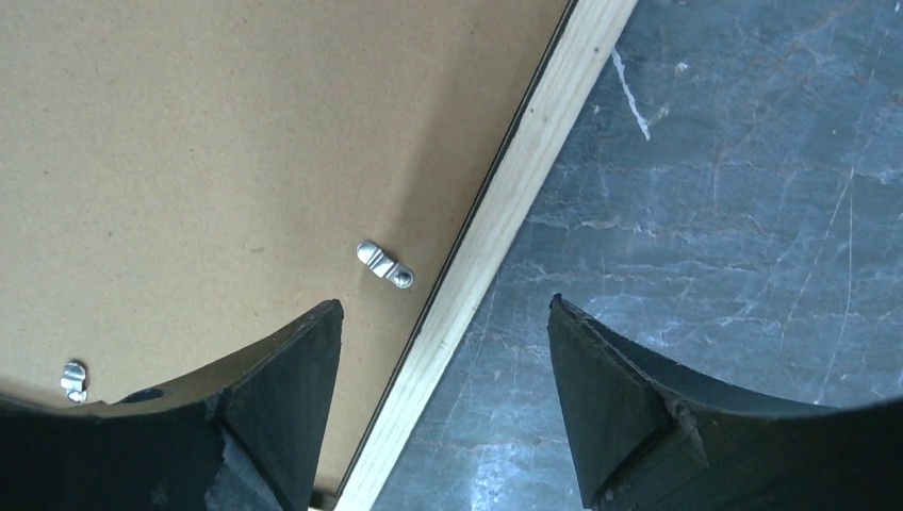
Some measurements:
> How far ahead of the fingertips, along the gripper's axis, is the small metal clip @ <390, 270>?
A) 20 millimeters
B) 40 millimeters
A
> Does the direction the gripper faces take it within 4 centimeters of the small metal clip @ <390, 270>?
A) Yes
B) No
A
